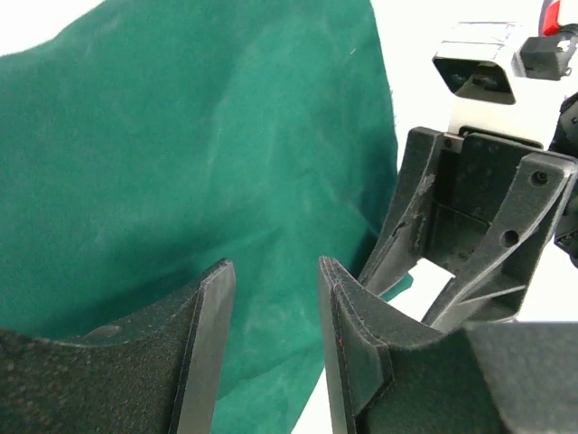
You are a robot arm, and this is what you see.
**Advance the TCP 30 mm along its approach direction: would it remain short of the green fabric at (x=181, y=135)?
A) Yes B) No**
A

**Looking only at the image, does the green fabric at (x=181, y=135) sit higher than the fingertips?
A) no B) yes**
B

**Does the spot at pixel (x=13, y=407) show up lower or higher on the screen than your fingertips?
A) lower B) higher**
A

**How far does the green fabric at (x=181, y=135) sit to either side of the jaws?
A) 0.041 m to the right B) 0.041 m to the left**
B

